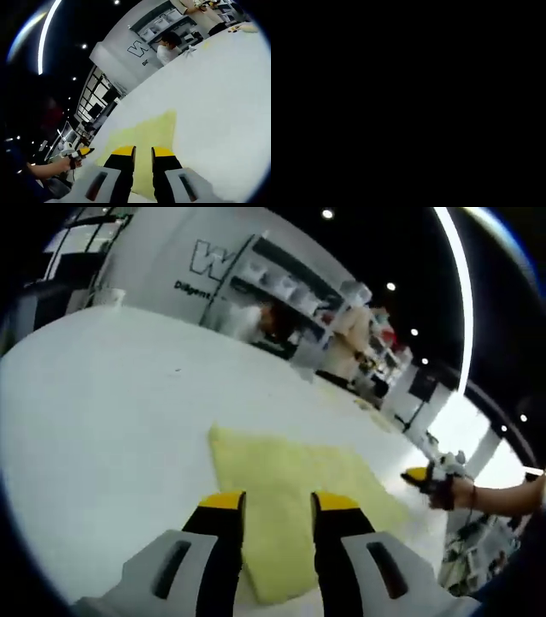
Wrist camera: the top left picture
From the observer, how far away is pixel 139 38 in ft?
6.652

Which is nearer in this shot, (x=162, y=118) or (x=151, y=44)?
(x=162, y=118)

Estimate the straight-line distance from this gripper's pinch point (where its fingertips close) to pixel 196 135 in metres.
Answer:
0.095

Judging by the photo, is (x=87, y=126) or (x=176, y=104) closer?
(x=176, y=104)

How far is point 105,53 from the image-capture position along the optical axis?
2.282m

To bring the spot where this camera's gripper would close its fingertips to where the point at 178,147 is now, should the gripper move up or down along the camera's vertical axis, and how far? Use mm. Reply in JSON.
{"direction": "down", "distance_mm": 26}

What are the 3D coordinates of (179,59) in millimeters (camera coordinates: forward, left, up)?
(633, -331, 394)

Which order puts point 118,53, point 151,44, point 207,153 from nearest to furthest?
point 207,153, point 151,44, point 118,53

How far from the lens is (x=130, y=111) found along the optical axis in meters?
0.549

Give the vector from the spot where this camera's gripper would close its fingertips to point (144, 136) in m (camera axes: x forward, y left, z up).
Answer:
(0.133, 0.000, -0.037)

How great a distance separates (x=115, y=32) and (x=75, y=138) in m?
2.900

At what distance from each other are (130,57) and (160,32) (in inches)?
51.12

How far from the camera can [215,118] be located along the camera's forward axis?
126 millimetres

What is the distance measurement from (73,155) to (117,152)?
0.355 m

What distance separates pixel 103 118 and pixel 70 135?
1.684 m

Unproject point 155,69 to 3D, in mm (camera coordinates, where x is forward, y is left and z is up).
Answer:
(2497, -461, 1073)

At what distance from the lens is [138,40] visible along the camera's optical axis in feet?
6.789

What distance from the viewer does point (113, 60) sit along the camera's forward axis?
236.3 centimetres

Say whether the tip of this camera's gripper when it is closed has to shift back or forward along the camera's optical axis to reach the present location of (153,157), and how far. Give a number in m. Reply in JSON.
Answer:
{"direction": "back", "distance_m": 0.045}

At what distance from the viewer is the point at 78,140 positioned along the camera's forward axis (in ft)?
2.387

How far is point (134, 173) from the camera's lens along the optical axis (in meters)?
0.167

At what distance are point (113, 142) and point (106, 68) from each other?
2741mm

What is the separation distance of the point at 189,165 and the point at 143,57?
8.970ft

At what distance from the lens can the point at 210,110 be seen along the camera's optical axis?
149mm

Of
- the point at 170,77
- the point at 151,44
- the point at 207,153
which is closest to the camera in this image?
the point at 207,153

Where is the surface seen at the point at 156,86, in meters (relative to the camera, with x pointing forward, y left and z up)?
(0.546, -0.102, 0.125)

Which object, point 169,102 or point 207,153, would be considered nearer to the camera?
point 207,153
